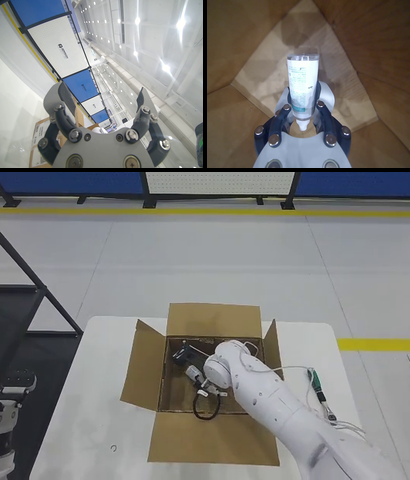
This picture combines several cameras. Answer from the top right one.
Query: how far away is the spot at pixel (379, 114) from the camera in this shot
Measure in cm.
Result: roughly 16.4cm
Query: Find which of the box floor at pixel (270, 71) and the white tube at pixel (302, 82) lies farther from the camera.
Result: the box floor
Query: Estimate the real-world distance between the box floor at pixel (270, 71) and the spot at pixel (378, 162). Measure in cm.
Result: roughly 27.0cm
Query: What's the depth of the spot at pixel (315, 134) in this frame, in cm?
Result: roughly 21.1cm
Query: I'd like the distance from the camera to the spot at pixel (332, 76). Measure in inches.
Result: roughly 5.8in
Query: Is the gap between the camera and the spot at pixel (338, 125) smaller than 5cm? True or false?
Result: false
